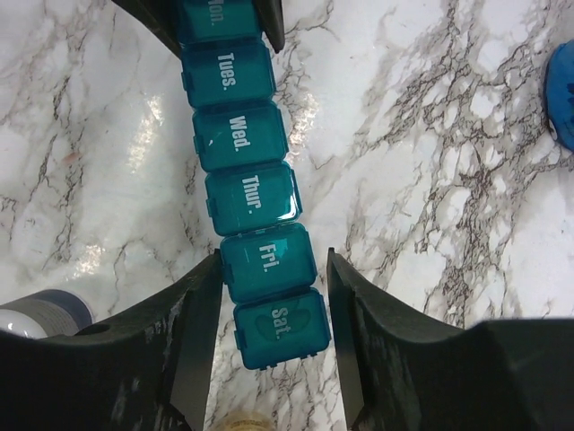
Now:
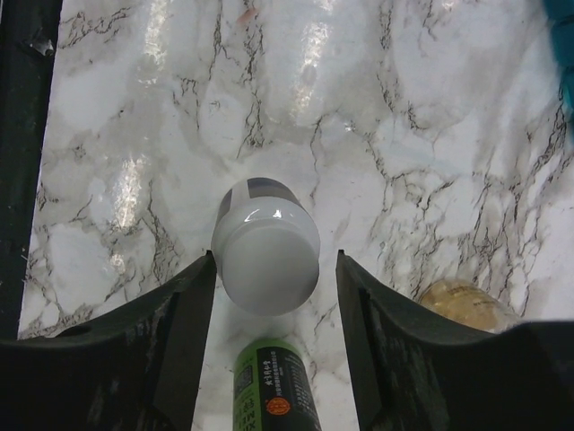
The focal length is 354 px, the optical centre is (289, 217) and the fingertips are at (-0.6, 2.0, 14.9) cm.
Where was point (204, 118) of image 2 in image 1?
[17, 232]
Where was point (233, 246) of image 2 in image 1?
out of view
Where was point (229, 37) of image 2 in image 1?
[53, 170]
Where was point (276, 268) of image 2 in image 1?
out of view
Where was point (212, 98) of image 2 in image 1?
[28, 216]
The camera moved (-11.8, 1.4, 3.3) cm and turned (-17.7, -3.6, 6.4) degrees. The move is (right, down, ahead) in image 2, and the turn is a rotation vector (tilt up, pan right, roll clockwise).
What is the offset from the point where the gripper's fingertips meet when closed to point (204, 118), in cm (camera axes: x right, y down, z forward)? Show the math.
Match in image 1: (17, 232)
Lens distortion: small
Without the rotation = (17, 232) rotated by (17.7, 3.6, -6.4) degrees = (43, 151)
Shift in x = 43 − 204 = -161 px
Pixels from centre = 43 − 289 = -246 px
Depth = (focal length × move right − pixels from centre × move ahead) / shift = (354 × (-11.8) − (-246) × 3.3) / (-161) = (-4177.2 − (-811.8)) / (-161) = -3365.4 / (-161) = 20.9 cm
Right of the camera = (x − centre x) × depth / focal length = (204 − 289) × 20.9 / 354 = -5.0 cm
Down from the camera = (y − centre y) × depth / focal length = (118 − 217) × 20.9 / 354 = -5.8 cm
Offset = (right, down, depth) − fingertips = (-5.0, -5.8, 20.9) − (-0.6, 2.0, 14.9) = (-4.4, -7.8, 6.0) cm
Between the fingers? no
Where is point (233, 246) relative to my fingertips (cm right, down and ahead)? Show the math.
Match in image 1: out of view, so can't triangulate
Depth by eye ≈ 13.2 cm
Right of the camera = (x − centre x) × depth / focal length = (233 − 289) × 13.2 / 354 = -2.1 cm
Down from the camera = (y − centre y) × depth / focal length = (246 − 217) × 13.2 / 354 = 1.1 cm
Offset = (right, down, depth) − fingertips = (-2.1, 1.1, 13.2) − (-0.6, 2.0, 14.9) = (-1.5, -0.9, -1.7) cm
Between the fingers? no
